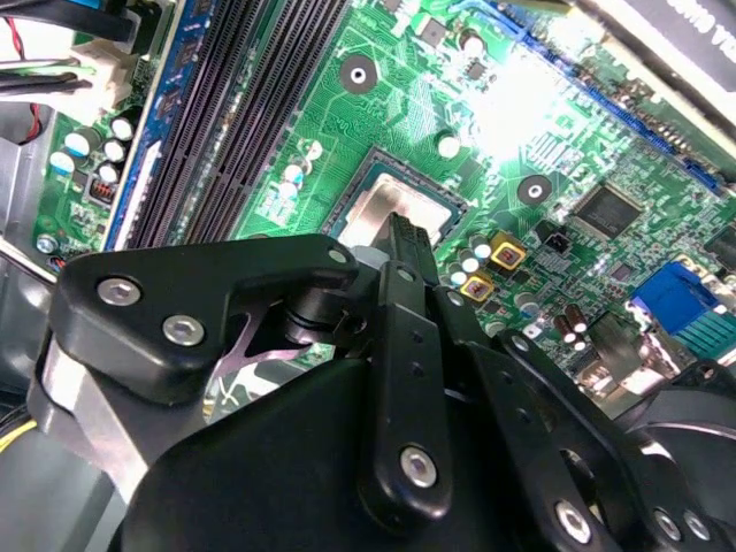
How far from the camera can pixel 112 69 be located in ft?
0.41

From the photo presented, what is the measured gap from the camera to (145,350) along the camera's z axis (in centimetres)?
6.5

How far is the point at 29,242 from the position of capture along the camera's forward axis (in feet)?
0.59

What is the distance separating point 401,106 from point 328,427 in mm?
114

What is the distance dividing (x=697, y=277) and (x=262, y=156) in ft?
0.58

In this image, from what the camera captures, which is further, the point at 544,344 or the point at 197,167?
the point at 544,344

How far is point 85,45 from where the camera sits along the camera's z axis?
12.3 centimetres

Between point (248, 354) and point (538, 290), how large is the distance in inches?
5.24

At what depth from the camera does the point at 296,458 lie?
0.06 meters

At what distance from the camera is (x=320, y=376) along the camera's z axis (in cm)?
7.9

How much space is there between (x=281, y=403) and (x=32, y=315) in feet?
0.68

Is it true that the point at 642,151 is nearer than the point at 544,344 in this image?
Yes

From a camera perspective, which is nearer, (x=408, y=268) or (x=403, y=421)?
(x=403, y=421)

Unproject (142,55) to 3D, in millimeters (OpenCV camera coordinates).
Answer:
(-65, -63, 131)

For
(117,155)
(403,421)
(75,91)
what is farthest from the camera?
(117,155)

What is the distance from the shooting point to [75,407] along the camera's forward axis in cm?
7.2

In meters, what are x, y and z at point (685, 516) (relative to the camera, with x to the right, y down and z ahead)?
(0.061, 0.047, 0.087)

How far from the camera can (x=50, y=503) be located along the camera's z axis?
0.703 ft

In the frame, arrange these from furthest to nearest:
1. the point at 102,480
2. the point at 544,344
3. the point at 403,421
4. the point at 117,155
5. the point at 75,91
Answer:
the point at 102,480 → the point at 544,344 → the point at 117,155 → the point at 75,91 → the point at 403,421

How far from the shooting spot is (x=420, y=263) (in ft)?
0.46

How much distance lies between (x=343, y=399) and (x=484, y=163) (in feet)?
0.37

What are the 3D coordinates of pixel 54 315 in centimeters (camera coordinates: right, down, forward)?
(-4.7, 0.6, 6.8)

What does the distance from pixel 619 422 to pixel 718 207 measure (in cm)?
8.9
